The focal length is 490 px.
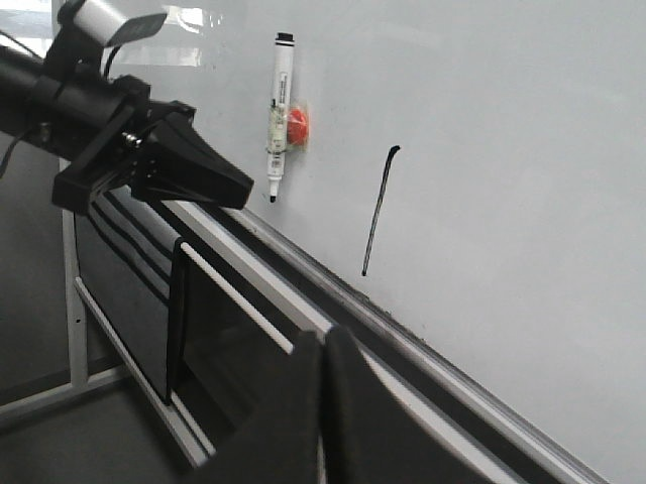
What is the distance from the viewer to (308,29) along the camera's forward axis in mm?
391

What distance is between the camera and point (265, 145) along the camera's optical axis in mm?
457

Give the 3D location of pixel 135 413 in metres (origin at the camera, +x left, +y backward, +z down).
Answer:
(0.498, -1.298, 0.476)

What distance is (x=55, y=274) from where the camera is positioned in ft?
3.53

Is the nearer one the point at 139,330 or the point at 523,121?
the point at 523,121

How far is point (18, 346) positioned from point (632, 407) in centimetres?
121.8

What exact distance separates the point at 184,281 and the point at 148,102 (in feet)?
1.25

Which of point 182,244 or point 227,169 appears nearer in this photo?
point 227,169

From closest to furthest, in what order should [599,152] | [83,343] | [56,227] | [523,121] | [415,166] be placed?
[599,152], [523,121], [415,166], [56,227], [83,343]

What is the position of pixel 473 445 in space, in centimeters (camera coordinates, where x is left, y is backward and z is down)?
(-10.2, -34.7, 14.9)

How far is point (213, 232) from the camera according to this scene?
1.821 feet

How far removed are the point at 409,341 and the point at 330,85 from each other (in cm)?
20.2

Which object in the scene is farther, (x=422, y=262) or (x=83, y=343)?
(x=83, y=343)

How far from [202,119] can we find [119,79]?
21.7 cm

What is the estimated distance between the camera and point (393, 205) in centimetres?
35.2

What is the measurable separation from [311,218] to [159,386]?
1.656 ft

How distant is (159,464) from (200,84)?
1.00 m

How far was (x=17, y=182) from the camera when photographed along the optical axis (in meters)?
0.94

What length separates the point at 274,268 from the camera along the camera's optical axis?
0.48 metres

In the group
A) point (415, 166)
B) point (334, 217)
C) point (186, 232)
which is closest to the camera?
point (415, 166)

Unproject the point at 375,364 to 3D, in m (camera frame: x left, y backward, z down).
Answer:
(-0.040, -0.399, 0.107)

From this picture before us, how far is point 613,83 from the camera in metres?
0.24

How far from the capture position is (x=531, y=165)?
0.27m
